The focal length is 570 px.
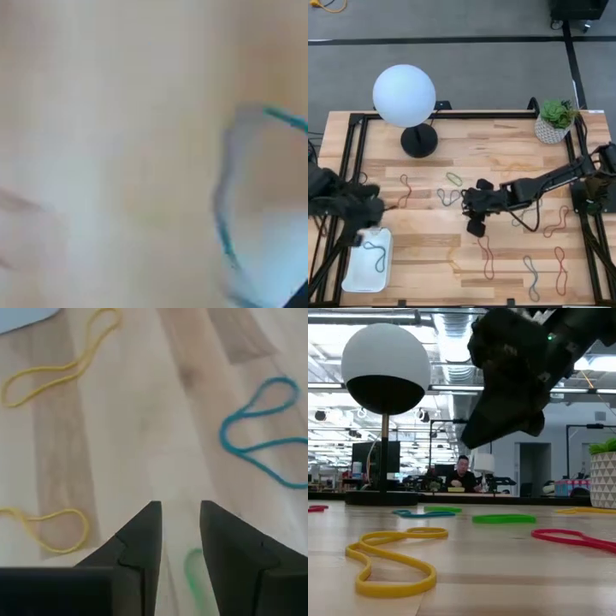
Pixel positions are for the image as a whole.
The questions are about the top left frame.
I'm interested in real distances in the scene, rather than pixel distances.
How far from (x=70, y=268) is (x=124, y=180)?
50mm

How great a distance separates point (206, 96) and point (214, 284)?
0.095 metres

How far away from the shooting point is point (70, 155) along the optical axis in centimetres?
29.3

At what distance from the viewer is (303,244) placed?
0.916 feet

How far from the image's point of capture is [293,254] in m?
0.279

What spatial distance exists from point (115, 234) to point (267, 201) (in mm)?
77

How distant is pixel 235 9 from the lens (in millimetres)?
296

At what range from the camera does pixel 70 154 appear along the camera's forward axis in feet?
0.962

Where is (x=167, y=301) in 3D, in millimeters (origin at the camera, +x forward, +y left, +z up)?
(283, -7, -74)

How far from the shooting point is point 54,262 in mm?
288

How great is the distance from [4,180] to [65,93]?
51 millimetres

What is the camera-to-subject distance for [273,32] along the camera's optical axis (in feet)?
0.962

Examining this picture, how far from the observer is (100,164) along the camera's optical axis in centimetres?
29.2

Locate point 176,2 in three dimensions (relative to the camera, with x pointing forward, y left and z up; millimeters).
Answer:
(297, -13, 76)
